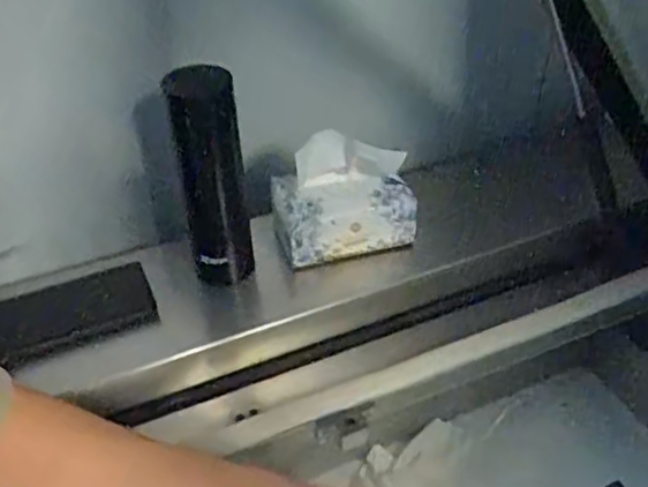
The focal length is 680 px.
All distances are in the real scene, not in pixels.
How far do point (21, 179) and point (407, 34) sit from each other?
45.3cm

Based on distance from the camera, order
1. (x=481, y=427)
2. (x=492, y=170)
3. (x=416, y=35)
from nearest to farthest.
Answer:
(x=416, y=35) → (x=492, y=170) → (x=481, y=427)

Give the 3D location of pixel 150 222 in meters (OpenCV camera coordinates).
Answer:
(-0.194, -0.024, 0.763)

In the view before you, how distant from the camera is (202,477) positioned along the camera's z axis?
0.473 metres

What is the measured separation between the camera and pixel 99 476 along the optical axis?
0.459 metres

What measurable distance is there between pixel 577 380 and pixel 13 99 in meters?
0.757

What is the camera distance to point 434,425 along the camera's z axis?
0.915 m

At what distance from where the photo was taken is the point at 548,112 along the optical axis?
25.84 inches

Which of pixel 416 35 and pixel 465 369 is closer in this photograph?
pixel 416 35

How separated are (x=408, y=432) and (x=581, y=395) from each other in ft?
0.744

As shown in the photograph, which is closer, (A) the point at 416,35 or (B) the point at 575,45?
(B) the point at 575,45

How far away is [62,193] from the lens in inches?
30.32

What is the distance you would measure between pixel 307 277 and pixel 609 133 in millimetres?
329

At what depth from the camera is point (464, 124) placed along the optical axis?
727 mm

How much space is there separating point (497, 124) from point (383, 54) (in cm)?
13.7

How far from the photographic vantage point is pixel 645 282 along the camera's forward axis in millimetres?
790

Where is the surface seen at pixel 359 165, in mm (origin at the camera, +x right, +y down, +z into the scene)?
(36, -79, 696)

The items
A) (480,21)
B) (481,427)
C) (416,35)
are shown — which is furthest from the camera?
(481,427)

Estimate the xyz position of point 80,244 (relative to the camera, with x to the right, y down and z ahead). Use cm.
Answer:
(-27.2, 0.1, 76.3)

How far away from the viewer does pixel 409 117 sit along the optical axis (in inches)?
30.51

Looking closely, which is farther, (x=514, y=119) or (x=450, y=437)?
(x=450, y=437)

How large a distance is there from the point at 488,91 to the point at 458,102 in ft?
0.178

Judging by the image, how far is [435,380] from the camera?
0.678 metres
